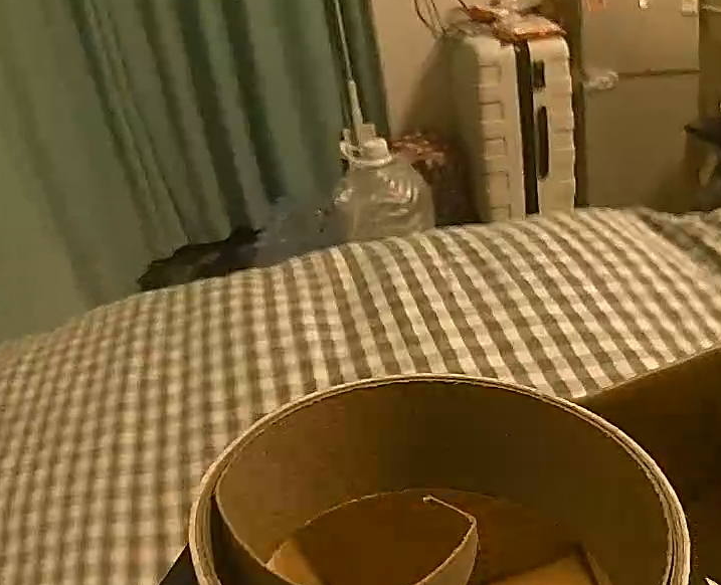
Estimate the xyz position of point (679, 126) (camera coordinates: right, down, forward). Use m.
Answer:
(0.959, -0.545, 1.686)

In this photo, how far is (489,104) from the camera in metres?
1.607

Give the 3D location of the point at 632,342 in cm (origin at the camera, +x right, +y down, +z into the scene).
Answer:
(17.9, 3.0, 38.2)

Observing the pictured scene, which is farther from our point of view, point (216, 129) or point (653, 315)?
point (216, 129)

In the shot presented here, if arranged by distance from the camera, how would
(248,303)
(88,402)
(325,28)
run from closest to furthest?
(88,402) < (248,303) < (325,28)

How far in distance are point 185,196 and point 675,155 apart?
1646mm

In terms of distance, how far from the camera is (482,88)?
5.214 ft

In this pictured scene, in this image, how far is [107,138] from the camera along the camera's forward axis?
1921mm

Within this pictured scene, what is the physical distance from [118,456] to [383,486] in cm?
32.6

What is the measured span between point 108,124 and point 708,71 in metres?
1.951

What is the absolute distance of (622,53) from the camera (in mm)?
1571

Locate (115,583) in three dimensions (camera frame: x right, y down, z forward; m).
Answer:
(-0.146, 0.161, 0.308)

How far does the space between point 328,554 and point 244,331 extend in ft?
0.882

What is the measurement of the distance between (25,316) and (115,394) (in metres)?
0.952

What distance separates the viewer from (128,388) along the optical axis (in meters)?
0.457

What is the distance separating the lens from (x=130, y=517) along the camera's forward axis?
35.1 centimetres

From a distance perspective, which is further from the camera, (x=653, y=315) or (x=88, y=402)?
(x=88, y=402)

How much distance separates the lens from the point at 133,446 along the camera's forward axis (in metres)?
0.403

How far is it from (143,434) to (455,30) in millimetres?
1672

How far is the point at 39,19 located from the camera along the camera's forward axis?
149.0 cm

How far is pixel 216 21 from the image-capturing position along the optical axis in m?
1.868

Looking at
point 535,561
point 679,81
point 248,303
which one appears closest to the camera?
point 535,561

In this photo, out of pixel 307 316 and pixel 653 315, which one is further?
pixel 307 316
